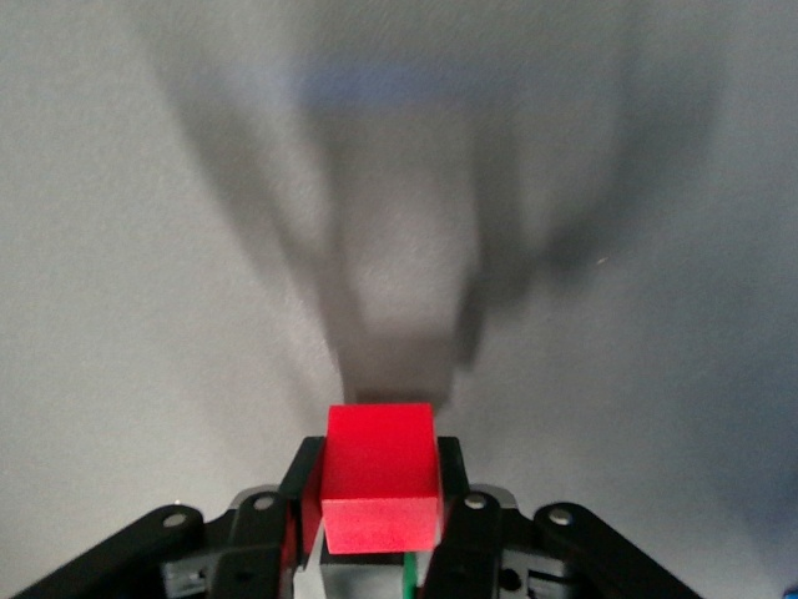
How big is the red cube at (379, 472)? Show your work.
Physical size ≈ 4.5 cm
Endpoints: (378, 404), (382, 551)
Size in pixels = √((382 - 378)² + (551 - 404)²) = 147 px
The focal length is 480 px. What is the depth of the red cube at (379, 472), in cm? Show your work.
Depth = focal length · physical size / size in pixels = 480 · 4.5 / 147 = 14.7 cm
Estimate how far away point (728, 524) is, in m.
0.22
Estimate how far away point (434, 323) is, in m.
0.16
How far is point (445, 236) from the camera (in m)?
0.14
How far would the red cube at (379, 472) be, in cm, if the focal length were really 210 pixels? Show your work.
Depth = focal length · physical size / size in pixels = 210 · 4.5 / 147 = 6.4 cm
